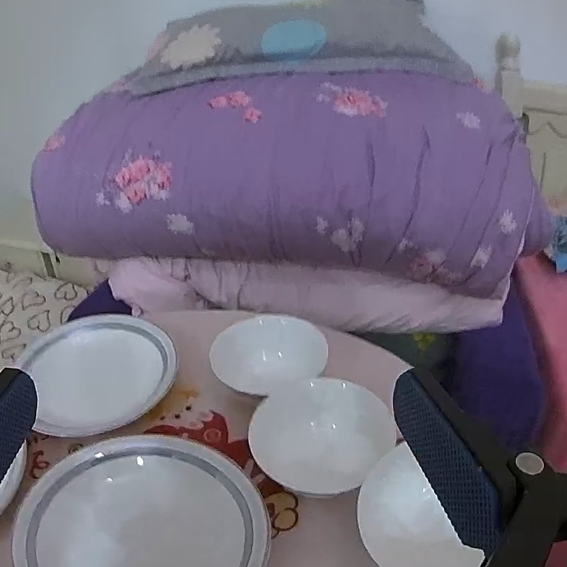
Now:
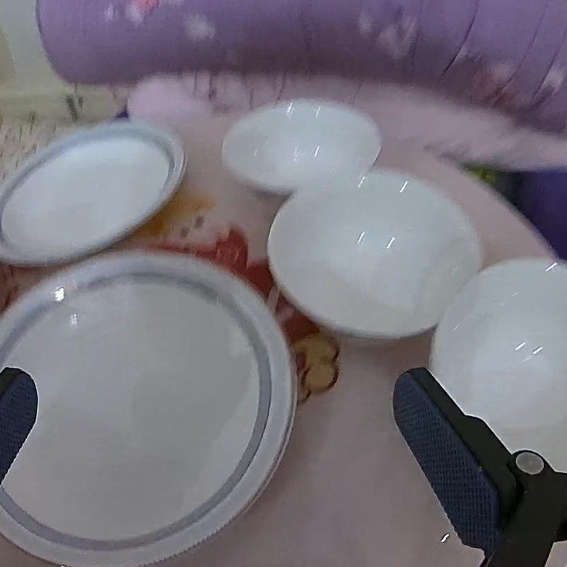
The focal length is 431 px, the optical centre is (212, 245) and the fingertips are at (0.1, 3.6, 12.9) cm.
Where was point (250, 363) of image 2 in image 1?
[235, 509]
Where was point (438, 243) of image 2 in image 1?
[368, 429]
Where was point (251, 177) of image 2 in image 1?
[233, 382]
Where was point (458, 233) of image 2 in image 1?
[381, 421]
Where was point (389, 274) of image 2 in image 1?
[334, 451]
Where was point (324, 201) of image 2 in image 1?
[288, 401]
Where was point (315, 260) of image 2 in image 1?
[282, 443]
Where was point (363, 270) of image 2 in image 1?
[315, 449]
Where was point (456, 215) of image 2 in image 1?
[380, 408]
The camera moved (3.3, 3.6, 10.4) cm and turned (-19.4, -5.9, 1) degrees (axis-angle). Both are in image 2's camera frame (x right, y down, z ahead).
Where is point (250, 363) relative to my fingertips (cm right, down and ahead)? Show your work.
In image 1: (235, 509)
Lens distortion: too large to triangulate
Depth by eye ~ 22.6 cm
Right of the camera ~ 2.1 cm
Down from the camera ~ 6.4 cm
From the fingertips = (right, down, depth) - fingertips = (2.1, 6.4, 22.6) - (0.1, 3.6, 12.9) = (2.0, 2.8, 9.7) cm
Between the fingers? no
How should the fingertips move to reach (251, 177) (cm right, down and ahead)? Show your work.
In image 1: (233, 382)
Lens distortion: too large to triangulate
Depth by eye ~ 27.1 cm
Right of the camera = (x - centre x) * depth / focal length = (251 - 212) * 27.1 / 431 = 2.5 cm
Down from the camera = (y - centre y) * depth / focal length = (177 - 245) * 27.1 / 431 = -4.3 cm
From the fingertips = (right, down, depth) - fingertips = (2.5, -4.3, 27.1) - (0.1, 3.6, 12.9) = (2.4, -7.9, 14.2) cm
Between the fingers? no
